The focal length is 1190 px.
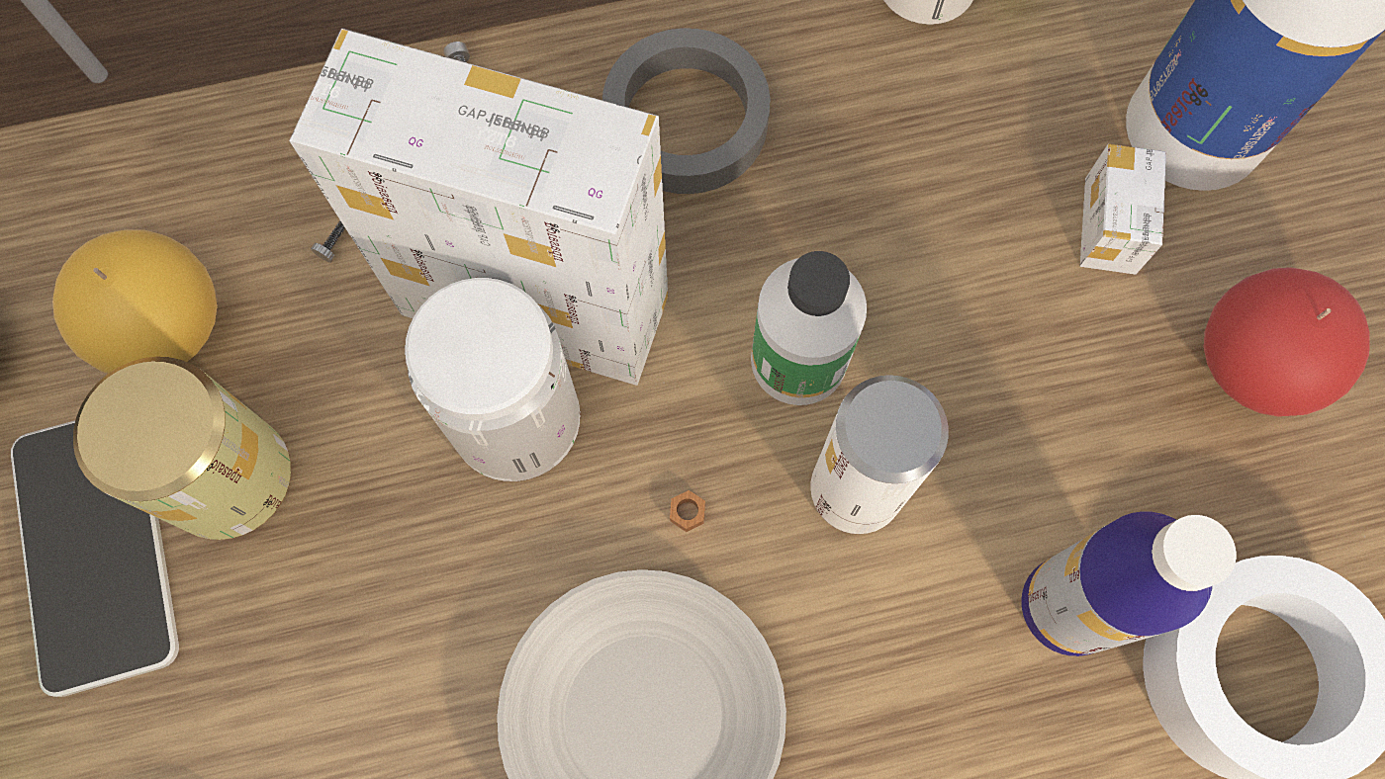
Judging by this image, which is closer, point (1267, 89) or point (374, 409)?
point (1267, 89)

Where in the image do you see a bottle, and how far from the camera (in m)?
[806, 328], 0.608 m

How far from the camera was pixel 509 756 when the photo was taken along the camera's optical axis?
61.9 cm

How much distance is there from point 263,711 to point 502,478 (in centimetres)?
17.8

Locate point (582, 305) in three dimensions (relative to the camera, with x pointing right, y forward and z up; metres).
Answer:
(-0.056, 0.602, 0.042)

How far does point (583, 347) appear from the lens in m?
0.67

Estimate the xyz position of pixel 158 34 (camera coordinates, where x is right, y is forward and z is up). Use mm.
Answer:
(-829, 1853, 552)

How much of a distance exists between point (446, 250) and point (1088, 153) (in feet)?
1.35

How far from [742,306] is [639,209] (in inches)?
7.42

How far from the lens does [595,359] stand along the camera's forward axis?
681 millimetres

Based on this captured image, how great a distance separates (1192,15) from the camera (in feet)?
2.16

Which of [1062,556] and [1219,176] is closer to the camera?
[1062,556]

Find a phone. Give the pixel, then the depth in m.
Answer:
(88,571), 0.663 m

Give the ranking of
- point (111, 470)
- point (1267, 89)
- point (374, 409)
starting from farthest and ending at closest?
point (374, 409) > point (1267, 89) > point (111, 470)

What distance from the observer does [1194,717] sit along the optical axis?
0.60 meters

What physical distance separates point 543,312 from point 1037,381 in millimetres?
301

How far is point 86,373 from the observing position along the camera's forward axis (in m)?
0.71

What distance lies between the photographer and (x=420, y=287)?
654 millimetres

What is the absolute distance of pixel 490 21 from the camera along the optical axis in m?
1.86
